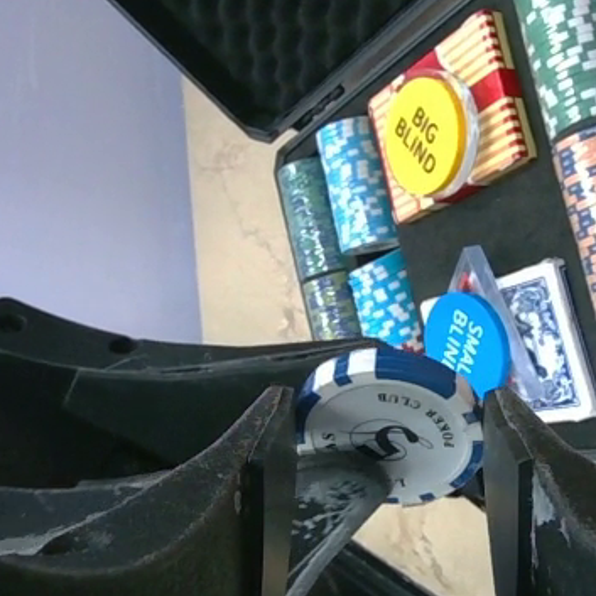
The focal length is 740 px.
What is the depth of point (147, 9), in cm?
43.5
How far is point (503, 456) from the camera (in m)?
0.110
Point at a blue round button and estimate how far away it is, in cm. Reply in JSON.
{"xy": [468, 345], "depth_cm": 31.6}
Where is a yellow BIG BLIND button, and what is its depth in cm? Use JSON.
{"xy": [429, 147], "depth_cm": 31.5}
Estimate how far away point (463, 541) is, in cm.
46.4
